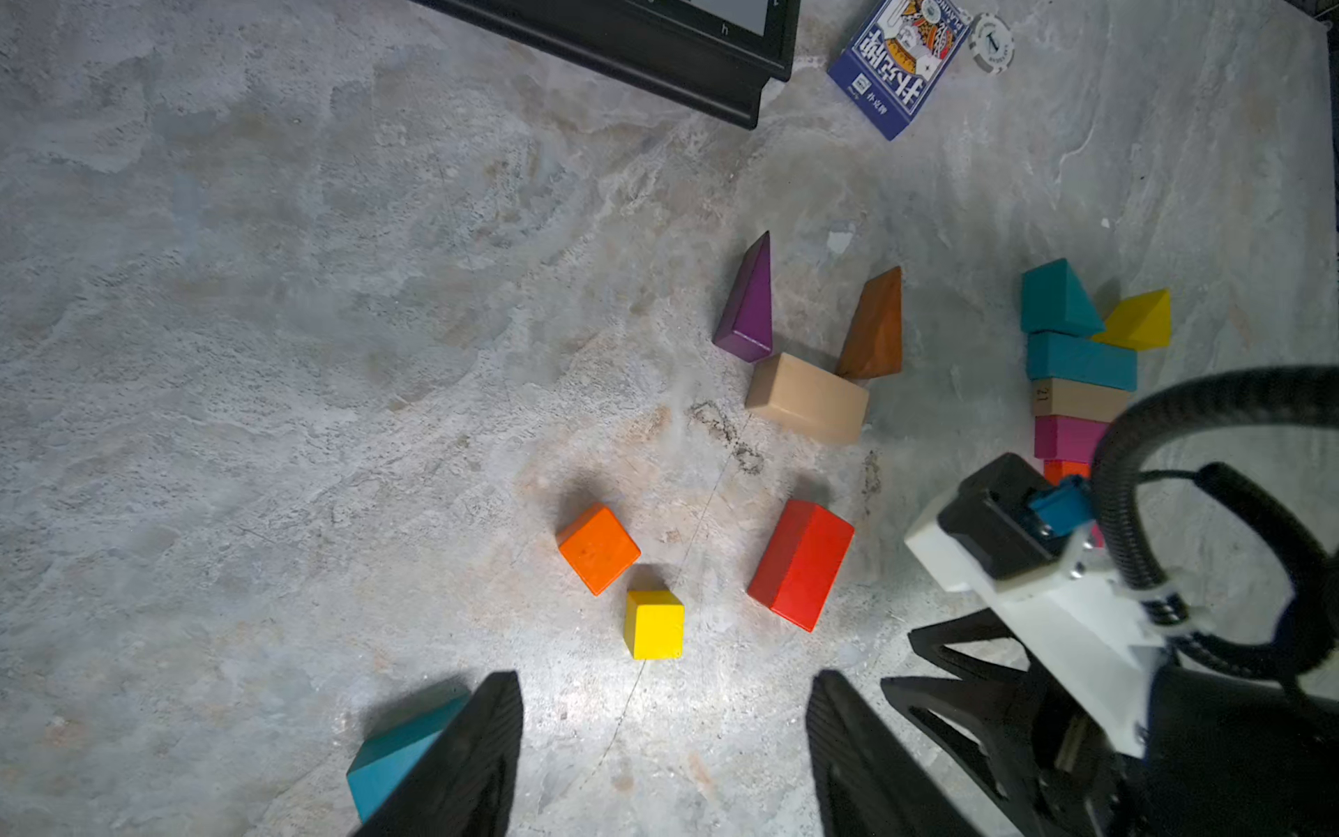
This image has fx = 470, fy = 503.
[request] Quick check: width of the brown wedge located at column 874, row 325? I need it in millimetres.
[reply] approximately 31 mm
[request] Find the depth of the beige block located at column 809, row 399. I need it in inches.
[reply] approximately 10.0 in
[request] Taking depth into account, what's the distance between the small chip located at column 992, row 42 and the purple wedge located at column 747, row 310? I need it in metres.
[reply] approximately 0.291 m
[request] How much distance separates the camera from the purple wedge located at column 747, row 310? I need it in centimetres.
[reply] approximately 24.7 cm
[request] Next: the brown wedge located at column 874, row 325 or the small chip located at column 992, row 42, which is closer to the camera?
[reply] the brown wedge
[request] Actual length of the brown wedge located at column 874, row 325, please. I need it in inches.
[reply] approximately 2.6 in
